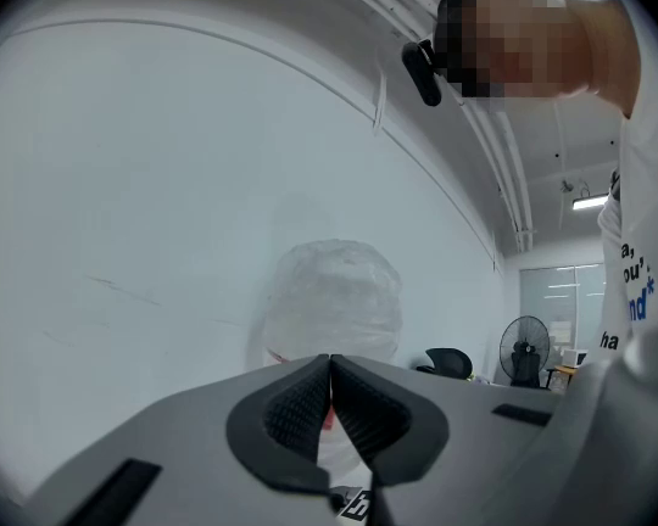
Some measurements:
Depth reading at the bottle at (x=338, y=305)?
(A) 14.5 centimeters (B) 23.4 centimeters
(B)

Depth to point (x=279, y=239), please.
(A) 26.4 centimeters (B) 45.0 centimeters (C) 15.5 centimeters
(B)

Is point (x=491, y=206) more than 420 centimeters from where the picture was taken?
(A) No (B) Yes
(A)

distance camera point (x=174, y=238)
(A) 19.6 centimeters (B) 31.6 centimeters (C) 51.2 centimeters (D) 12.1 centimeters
(B)

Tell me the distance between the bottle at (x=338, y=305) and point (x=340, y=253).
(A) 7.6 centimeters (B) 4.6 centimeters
(A)

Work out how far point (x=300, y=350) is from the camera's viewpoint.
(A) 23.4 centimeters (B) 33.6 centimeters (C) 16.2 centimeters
(A)

